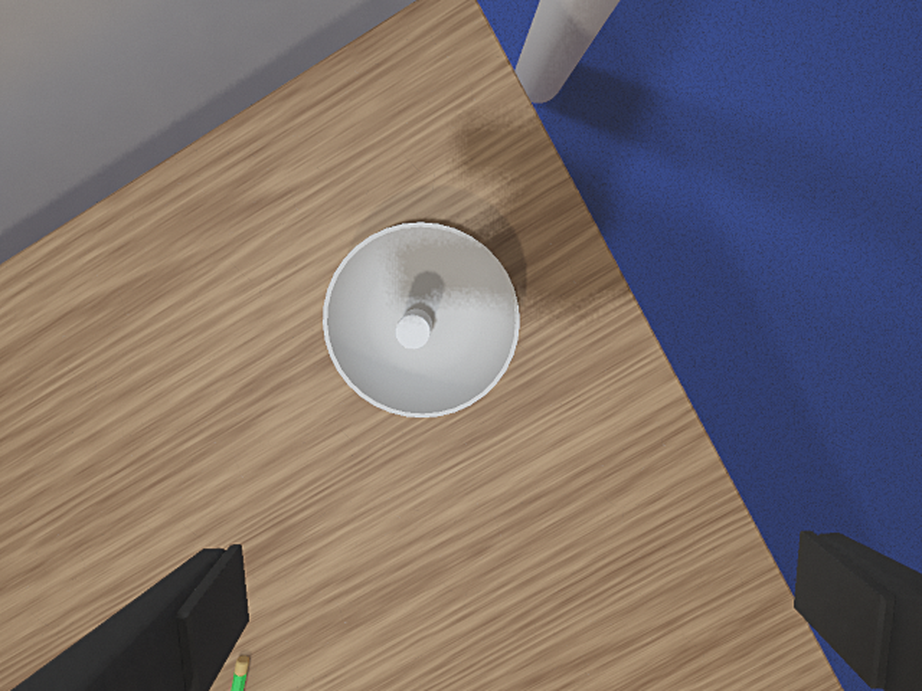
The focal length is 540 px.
How should the jaws travel relative to themselves to get to the cylinder at (414, 328)? Give it in cm.

The three-part move needed to put the fingertips on the cylinder at (414, 328) is 4.3 cm to the left, 0.8 cm up and 28.0 cm forward.

Compute the depth of the bowl at (435, 288) in camera coordinates. Give it in cm.

In camera coordinates, the bowl at (435, 288) has a depth of 41.5 cm.

Are you pointing at the bowl at (435, 288) closely enough that the miss is under 2.1 cm? Yes or no?

No

